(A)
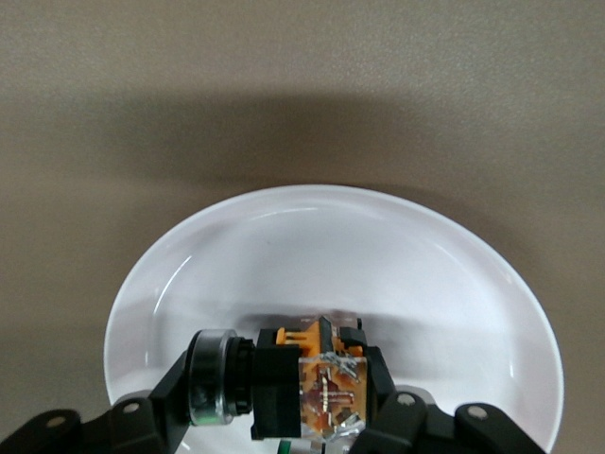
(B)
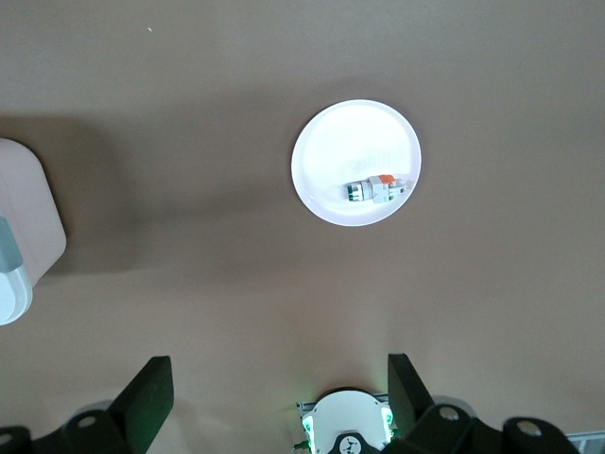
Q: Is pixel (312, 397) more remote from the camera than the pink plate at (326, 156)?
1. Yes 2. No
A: 1. Yes
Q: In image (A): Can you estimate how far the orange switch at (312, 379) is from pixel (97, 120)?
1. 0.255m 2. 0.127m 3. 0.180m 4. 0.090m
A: 2. 0.127m
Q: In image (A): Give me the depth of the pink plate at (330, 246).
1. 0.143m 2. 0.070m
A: 1. 0.143m
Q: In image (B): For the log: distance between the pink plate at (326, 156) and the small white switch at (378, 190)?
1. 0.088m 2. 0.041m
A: 1. 0.088m
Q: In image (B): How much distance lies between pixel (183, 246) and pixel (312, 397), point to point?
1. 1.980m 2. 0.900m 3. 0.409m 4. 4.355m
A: 3. 0.409m
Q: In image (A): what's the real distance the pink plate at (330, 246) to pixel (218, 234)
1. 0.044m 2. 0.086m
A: 1. 0.044m
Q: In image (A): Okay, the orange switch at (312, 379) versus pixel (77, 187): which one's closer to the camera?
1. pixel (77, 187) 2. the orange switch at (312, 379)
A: 2. the orange switch at (312, 379)
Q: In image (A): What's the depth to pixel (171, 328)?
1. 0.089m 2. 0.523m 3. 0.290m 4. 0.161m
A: 4. 0.161m
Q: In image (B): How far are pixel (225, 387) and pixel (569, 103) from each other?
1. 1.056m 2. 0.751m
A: 2. 0.751m
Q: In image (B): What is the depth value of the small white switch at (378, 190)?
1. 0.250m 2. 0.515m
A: 2. 0.515m
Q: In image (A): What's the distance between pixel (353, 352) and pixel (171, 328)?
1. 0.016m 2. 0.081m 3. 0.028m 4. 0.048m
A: 2. 0.081m
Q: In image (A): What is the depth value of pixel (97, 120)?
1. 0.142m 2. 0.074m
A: 1. 0.142m
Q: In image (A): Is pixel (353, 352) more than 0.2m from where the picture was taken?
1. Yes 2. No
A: 2. No
